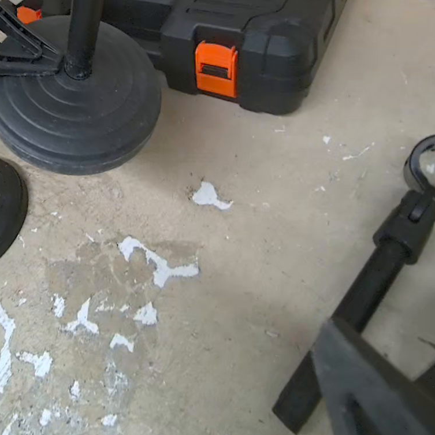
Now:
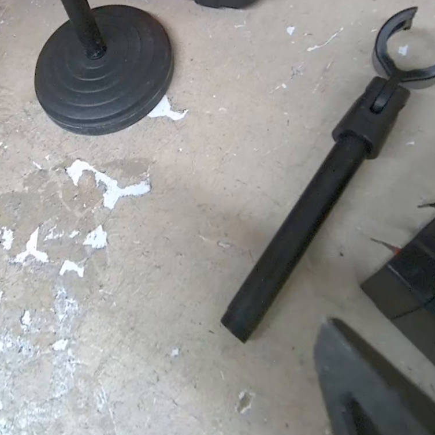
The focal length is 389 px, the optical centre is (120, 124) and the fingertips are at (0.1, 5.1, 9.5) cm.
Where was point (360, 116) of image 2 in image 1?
[399, 223]
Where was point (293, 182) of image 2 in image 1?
[336, 279]
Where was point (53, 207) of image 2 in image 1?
[104, 280]
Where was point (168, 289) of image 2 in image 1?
[217, 373]
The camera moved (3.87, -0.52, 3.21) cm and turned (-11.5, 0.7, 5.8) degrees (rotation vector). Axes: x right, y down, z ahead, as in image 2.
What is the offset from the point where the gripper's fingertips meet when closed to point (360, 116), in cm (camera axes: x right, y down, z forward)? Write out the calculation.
Same point in image 1: (399, 223)
Lens distortion: small
With the camera's turn undone = (399, 223) rotated by (11.5, -0.7, -5.8) degrees = (390, 115)
Shift in x = 390 - 360 = 30 px
Pixels from centre = 390 - 120 = 270 px
Depth = (focal length * move right - pixels from centre * move ahead) / shift = (389 * 3.87 - 270 * 3.21) / 30 = (1505.43 - 866.7) / 30 = 638.73 / 30 = 21.3 cm
Right of the camera = (x - centre x) * depth / focal length = (360 - 120) * 21.3 / 389 = 13.1 cm
Down from the camera = (y - centre y) * depth / focal length = (116 - 124) * 21.3 / 389 = -0.4 cm
Offset = (right, down, depth) - fingertips = (13.1, -0.4, 21.3) - (0.1, 5.1, 9.5) = (13.0, -5.5, 11.8) cm
Would the fingertips close on that exact spot? no
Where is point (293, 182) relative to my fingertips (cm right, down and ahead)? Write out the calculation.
Same point in image 1: (336, 279)
Lens distortion: small
With the camera's turn undone = (336, 279) rotated by (11.5, -0.7, -5.8) degrees = (329, 173)
Shift in x = 329 - 293 = 36 px
Pixels from centre = 329 - 120 = 209 px
Depth = (focal length * move right - pixels from centre * move ahead) / shift = (389 * 3.87 - 209 * 3.21) / 36 = (1505.43 - 670.89) / 36 = 834.54 / 36 = 23.2 cm
Right of the camera ~ 10.4 cm
Down from the camera ~ 3.3 cm
Offset = (right, down, depth) - fingertips = (10.4, 3.3, 23.2) - (0.1, 5.1, 9.5) = (10.3, -1.8, 13.7) cm
Would the fingertips close on that exact spot? no
